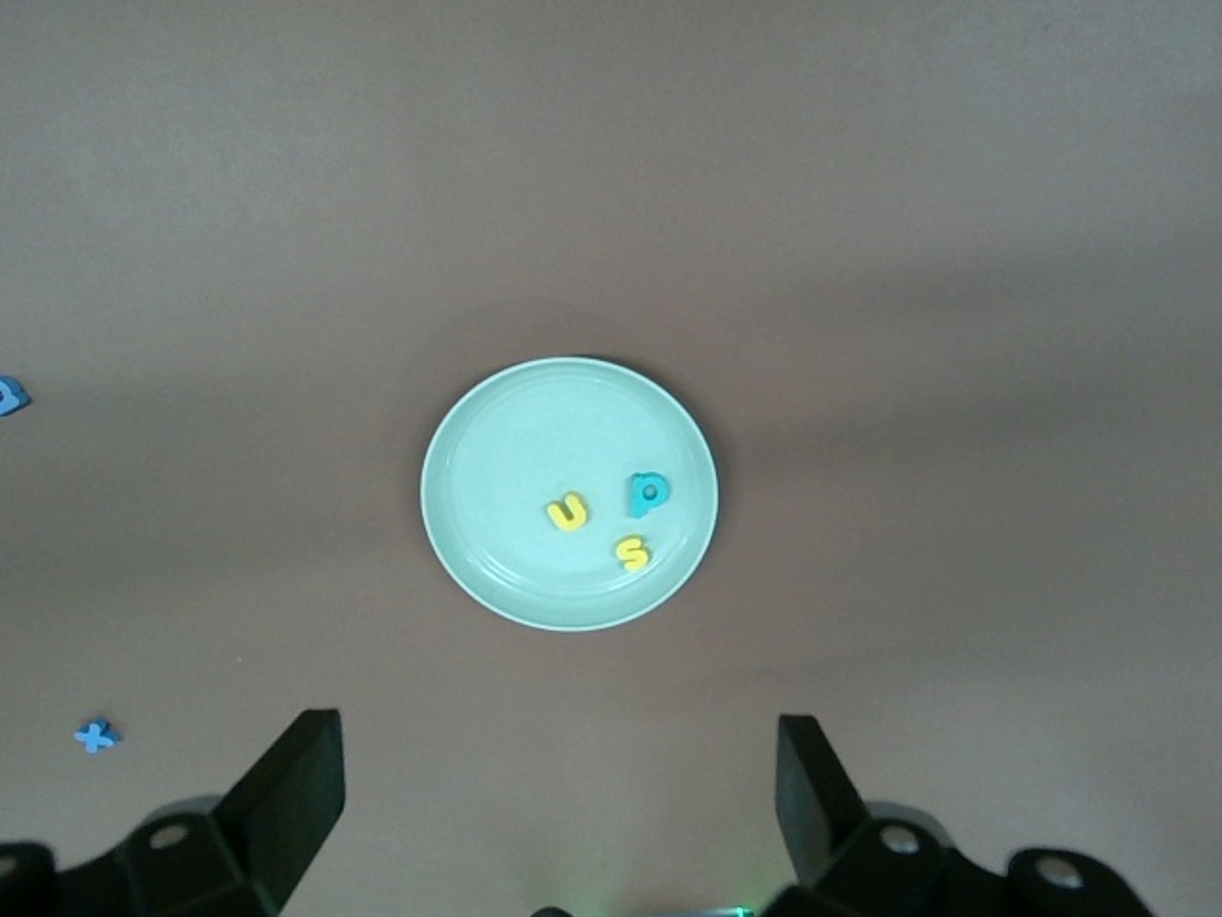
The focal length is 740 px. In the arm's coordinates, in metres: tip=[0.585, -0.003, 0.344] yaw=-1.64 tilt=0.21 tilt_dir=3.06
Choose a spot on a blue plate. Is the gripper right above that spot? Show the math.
Blue plate: pixel (569, 476)
Going straight down, the gripper lands at: (595, 389)
Gap right in the picture ≈ -0.018 m
Gap up in the picture ≈ -0.062 m
Picture right, in the arm's axes = (cos(yaw), sin(yaw)) = (cos(-1.64), sin(-1.64)) = (-0.069, -0.998)
Picture up, in the arm's axes = (-sin(yaw), cos(yaw)) = (0.998, -0.069)
Move = gap right · picture right + gap up · picture up = -0.018 · (-0.069, -0.998) + (-0.062) · (0.998, -0.069) = (-0.061, 0.022) m
New position = tip + move = (0.585, -0.003) + (-0.061, 0.022) = (0.524, 0.019) m
Length of the move = √((-0.061)² + 0.022²) = 0.065 m
Lined up (within 0.02 m)? 0.065 ≥ 0.02, so no
